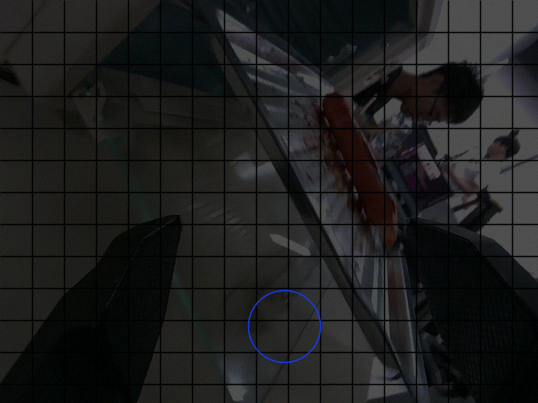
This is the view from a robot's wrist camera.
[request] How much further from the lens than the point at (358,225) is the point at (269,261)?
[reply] 9.0 centimeters
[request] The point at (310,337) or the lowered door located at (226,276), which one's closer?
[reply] The lowered door located at (226,276)
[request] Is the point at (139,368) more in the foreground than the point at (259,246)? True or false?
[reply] True
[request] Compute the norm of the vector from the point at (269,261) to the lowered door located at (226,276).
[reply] 5.1 centimeters
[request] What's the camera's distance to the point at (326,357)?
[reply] 26.4 centimeters
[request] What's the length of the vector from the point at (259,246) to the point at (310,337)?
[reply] 8.3 centimeters
